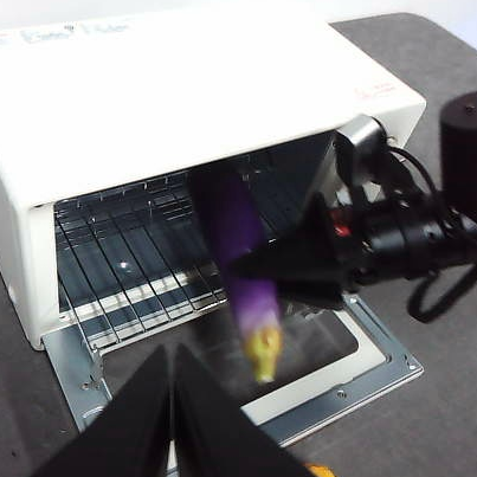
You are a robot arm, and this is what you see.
left/right distance from the fingertips to the eggplant near (219, 194)
(in centimeters) Answer: Right: 4.0 cm
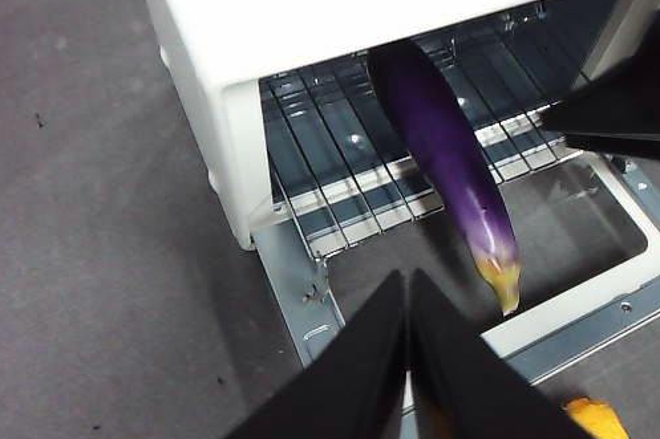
left/right distance from the fingertips to the eggplant near (417, 100)
(in centimeters) Answer: Right: 0.5 cm
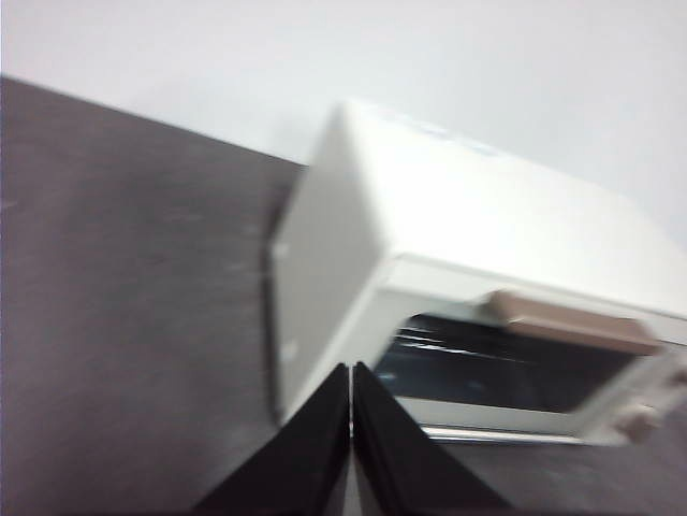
left/right distance from the fingertips to the white oven near (507, 292)
(in centimeters) Answer: Right: 9.6 cm
